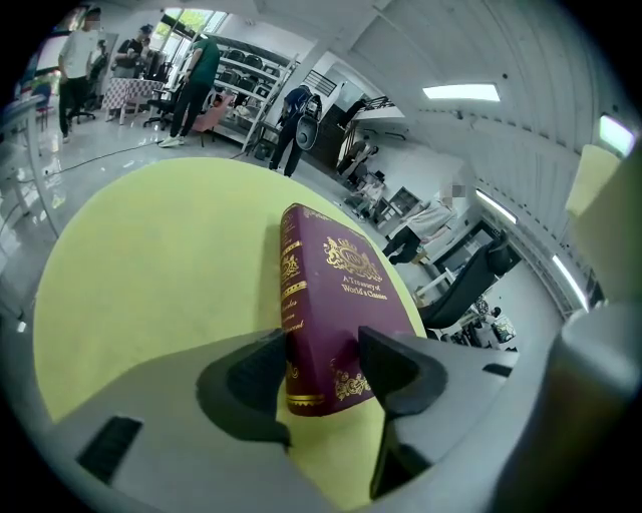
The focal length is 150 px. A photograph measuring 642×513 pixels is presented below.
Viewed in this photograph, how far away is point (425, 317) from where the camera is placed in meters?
0.663

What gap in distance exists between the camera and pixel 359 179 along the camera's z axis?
4575 millimetres

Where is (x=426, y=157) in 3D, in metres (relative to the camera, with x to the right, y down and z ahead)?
(2.875, -2.665, 3.165)

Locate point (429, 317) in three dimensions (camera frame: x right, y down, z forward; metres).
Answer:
(0.558, 0.315, 0.642)

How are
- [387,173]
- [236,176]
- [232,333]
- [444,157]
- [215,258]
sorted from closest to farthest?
[232,333] → [215,258] → [236,176] → [444,157] → [387,173]

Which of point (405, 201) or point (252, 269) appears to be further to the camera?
point (405, 201)

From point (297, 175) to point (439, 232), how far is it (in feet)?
9.191

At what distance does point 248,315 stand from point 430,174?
4564 millimetres

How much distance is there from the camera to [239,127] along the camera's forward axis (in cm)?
234.8

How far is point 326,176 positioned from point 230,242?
382.8cm

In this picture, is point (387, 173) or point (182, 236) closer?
point (182, 236)

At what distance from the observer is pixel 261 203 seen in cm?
23.7

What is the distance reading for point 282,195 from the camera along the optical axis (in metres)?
0.303

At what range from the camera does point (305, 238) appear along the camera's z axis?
16.3 cm

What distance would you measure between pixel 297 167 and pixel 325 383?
3.836 metres

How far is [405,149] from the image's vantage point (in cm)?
377.4

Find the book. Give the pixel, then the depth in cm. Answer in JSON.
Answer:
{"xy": [340, 302], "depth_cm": 13.2}

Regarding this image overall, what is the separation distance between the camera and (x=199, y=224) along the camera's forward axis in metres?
0.141
